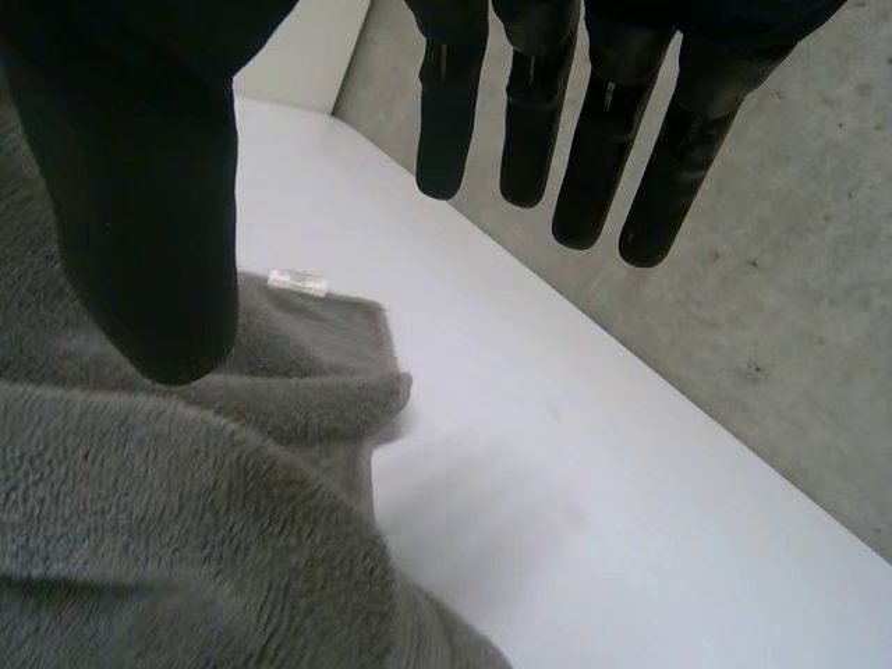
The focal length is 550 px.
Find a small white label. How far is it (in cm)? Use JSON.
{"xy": [296, 279], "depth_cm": 46.5}
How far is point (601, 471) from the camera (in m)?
0.441
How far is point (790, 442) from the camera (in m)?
0.595
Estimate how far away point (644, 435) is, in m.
0.524
